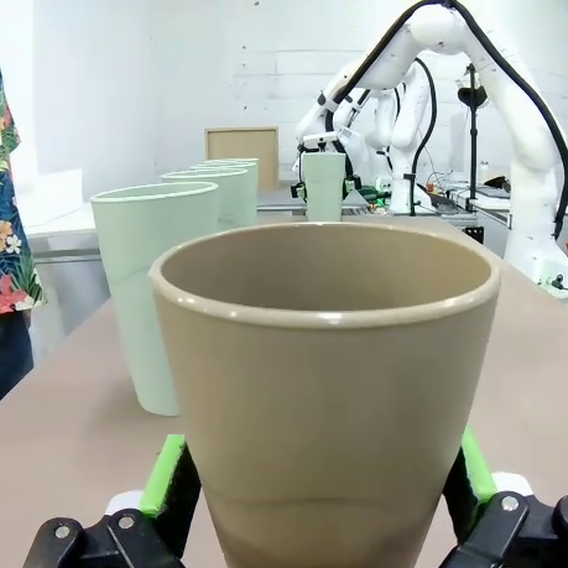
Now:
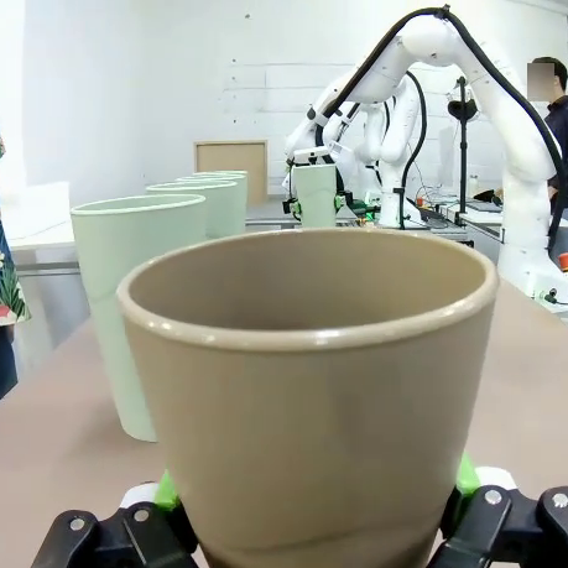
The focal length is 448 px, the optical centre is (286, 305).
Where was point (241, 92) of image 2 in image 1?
[252, 78]
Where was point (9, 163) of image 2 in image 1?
[21, 152]
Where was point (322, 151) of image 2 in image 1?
[331, 136]
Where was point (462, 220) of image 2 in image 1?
[472, 206]
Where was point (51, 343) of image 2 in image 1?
[63, 330]
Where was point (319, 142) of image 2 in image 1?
[329, 128]
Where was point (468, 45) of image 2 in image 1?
[475, 33]
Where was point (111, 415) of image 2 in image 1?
[129, 391]
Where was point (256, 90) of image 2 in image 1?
[267, 77]
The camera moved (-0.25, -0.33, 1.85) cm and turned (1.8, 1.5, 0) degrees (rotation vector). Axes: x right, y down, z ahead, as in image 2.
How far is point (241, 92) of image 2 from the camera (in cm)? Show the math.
Match in image 1: (252, 78)
Lens distortion: too large to triangulate
Depth ≈ 348.9 cm
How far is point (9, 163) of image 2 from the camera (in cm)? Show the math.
Match in image 1: (21, 152)
Lens distortion: too large to triangulate
Depth ≈ 160.2 cm
